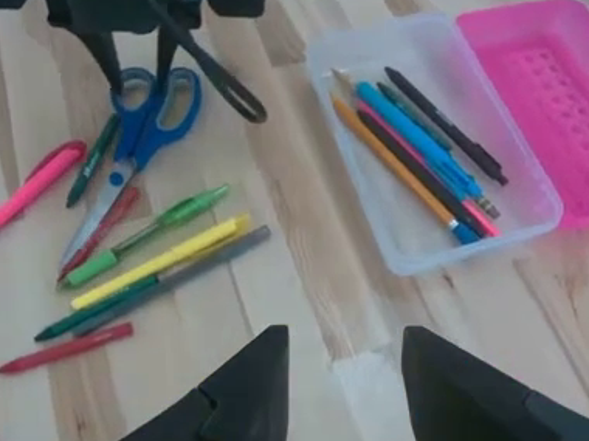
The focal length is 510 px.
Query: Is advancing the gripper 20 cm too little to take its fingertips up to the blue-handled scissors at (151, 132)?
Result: Yes
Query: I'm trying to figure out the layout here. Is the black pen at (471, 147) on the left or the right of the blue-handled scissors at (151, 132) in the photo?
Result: Right
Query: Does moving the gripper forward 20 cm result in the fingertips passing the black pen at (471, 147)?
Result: No
